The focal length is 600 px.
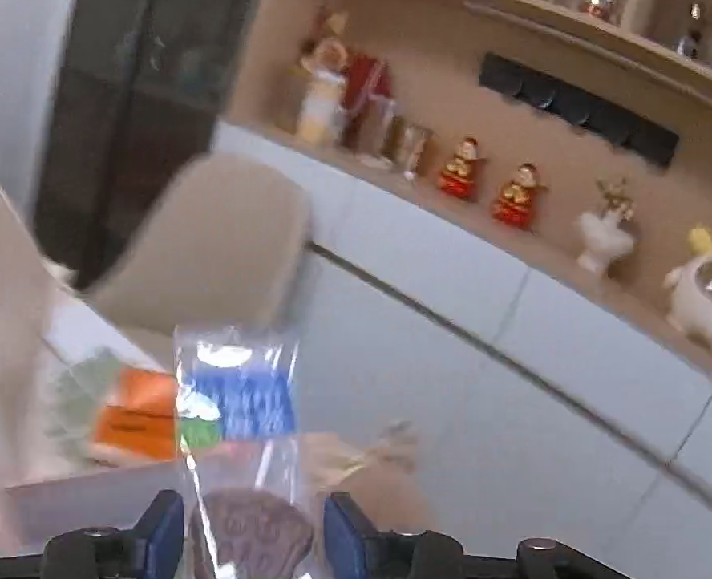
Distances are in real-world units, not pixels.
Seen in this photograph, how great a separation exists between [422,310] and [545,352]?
0.271 meters

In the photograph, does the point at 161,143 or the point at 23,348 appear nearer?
the point at 23,348

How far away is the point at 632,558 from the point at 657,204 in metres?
0.736

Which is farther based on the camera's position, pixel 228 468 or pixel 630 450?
pixel 630 450

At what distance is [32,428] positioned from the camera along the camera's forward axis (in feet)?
1.564

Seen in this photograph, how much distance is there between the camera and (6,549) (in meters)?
0.300

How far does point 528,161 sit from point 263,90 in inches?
26.92

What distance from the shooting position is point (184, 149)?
155.8 centimetres

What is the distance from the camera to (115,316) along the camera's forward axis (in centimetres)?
137.3

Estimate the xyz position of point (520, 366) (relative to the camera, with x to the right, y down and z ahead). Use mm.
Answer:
(323, 142, 1132)

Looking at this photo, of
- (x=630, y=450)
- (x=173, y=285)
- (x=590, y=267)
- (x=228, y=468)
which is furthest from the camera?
(x=173, y=285)

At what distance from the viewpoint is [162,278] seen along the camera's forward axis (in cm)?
136.0

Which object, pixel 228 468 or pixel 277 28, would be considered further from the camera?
pixel 277 28

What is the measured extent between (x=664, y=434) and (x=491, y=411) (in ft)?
1.168

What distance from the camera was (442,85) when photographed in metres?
1.434

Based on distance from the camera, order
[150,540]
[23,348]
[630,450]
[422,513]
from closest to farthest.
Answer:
[150,540] < [422,513] < [23,348] < [630,450]

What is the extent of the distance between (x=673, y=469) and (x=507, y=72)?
938 millimetres

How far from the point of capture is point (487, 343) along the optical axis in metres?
1.166

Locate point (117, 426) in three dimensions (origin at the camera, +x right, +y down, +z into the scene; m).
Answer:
(-0.199, 0.113, 0.465)

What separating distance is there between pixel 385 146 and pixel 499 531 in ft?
3.066

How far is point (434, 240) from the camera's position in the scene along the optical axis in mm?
1200

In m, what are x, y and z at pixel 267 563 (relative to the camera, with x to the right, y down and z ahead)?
(-0.020, 0.066, 0.134)

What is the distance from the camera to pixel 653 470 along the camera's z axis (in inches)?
39.19
